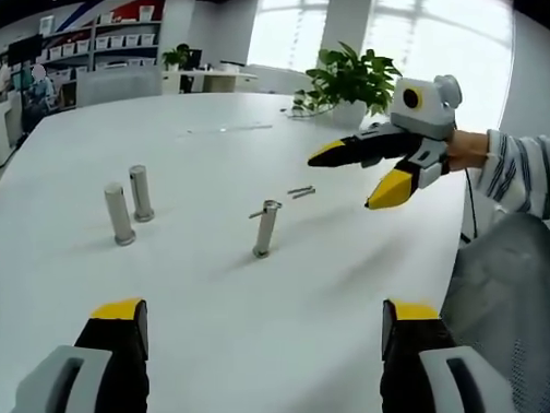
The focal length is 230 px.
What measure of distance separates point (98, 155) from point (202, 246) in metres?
0.322

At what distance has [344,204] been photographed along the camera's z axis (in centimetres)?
36.1

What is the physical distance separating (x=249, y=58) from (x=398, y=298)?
173.75 inches

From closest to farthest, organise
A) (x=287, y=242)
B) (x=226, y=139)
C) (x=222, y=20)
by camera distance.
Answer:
(x=287, y=242) → (x=226, y=139) → (x=222, y=20)

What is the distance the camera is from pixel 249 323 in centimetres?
17.3

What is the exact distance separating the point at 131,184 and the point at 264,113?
677 mm

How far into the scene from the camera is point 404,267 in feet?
0.864

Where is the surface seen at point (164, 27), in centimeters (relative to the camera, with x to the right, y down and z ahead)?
(-218.9, -364.6, 325.2)

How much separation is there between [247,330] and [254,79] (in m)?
3.428

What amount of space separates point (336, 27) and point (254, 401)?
326.8 centimetres

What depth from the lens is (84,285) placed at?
0.497 ft

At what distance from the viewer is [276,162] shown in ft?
1.462

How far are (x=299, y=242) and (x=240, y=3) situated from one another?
5073 millimetres

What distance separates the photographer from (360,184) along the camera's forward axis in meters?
0.444

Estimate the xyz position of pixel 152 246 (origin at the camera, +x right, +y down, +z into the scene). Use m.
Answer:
(-0.128, 0.043, 0.216)

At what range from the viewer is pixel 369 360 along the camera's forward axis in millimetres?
157

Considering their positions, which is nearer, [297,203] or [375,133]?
[375,133]

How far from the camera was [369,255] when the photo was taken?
272 mm

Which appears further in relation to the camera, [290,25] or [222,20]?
[222,20]

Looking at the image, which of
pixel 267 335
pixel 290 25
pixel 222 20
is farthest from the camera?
pixel 222 20

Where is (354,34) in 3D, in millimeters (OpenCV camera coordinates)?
(987, -2039, 2086)

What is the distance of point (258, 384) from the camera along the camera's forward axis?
0.131 metres

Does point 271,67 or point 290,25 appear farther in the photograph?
point 271,67
